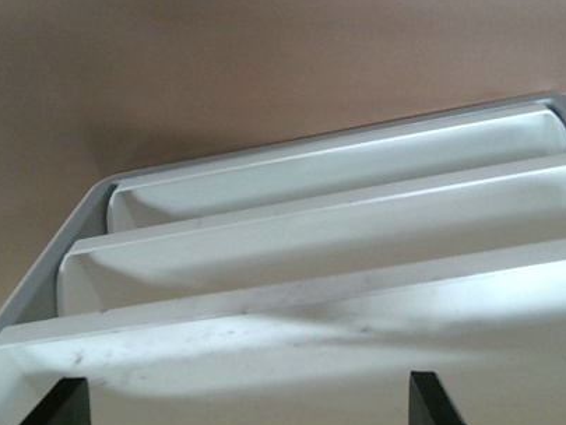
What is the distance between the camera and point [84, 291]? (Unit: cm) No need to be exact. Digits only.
26
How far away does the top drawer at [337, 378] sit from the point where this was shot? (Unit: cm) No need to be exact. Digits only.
20
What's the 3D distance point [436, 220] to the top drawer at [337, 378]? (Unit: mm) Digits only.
85
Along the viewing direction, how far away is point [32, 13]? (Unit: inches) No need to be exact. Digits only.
11
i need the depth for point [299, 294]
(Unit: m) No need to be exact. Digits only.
0.19
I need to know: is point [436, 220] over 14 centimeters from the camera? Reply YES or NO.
YES
